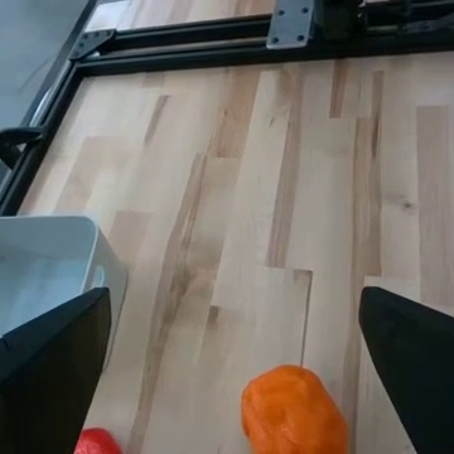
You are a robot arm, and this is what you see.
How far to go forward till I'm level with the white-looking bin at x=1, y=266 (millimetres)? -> about 324mm
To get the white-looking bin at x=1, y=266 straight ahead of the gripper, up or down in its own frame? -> down
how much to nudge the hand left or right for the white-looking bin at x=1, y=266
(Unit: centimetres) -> left by 23.8cm
